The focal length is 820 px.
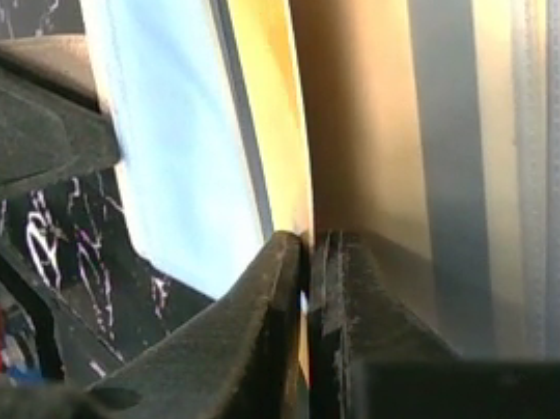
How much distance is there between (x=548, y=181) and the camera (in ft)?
0.39

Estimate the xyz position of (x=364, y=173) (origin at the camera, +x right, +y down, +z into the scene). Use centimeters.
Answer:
(1.5, -0.7, 14.8)

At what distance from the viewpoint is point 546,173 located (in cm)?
11.9

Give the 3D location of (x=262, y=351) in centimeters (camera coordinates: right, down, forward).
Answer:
(-0.2, 1.5, 9.1)

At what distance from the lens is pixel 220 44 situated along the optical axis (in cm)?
17.1

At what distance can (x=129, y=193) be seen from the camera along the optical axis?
223 mm

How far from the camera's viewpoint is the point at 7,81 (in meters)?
0.21

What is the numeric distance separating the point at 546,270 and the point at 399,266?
1.27 inches

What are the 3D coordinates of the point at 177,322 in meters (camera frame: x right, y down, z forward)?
(-0.031, 0.034, 0.257)

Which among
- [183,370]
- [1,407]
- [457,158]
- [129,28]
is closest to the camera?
[1,407]

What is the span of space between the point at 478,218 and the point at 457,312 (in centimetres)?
2.1

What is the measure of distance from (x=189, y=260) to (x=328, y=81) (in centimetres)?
8.1

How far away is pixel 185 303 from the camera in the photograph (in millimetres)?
248

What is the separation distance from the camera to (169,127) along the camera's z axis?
0.20m

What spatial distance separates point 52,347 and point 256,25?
10.09 inches

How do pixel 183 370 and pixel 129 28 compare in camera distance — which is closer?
pixel 183 370

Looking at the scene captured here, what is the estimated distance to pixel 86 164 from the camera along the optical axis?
217mm

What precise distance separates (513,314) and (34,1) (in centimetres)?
18.4

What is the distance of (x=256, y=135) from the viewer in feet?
0.56

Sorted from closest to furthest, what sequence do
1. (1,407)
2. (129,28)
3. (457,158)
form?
1. (1,407)
2. (457,158)
3. (129,28)

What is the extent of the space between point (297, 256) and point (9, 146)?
0.353ft

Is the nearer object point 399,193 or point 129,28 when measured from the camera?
point 399,193
